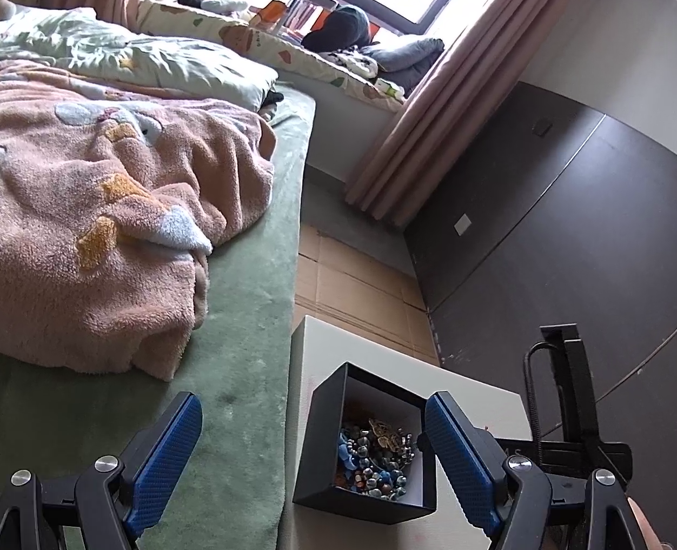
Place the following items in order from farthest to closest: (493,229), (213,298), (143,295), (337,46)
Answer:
(337,46) > (493,229) > (213,298) > (143,295)

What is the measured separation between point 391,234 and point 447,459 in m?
1.81

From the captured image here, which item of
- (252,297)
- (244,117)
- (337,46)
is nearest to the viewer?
(252,297)

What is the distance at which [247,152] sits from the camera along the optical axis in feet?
1.43

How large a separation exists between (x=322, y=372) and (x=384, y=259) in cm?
130.9

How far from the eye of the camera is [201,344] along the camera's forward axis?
0.905ft

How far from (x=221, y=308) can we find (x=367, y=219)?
1.58 m

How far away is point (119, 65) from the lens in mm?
509

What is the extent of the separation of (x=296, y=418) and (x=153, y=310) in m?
0.16

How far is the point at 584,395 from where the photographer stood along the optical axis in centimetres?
16.7

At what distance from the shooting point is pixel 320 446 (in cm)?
23.0

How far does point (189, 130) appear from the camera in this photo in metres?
0.37

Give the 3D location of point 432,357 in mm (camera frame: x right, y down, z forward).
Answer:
(375, 316, 1247)

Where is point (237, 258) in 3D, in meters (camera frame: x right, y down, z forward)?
(-0.119, -0.020, 0.383)

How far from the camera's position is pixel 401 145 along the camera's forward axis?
5.010 feet

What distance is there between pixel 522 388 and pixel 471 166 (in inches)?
45.34

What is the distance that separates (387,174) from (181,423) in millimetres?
1646

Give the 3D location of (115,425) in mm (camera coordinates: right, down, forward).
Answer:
(-159, 106, 182)

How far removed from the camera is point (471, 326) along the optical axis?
1176mm

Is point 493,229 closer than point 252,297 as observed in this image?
No

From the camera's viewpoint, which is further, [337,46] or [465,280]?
[337,46]

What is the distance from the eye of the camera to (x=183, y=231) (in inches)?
10.63
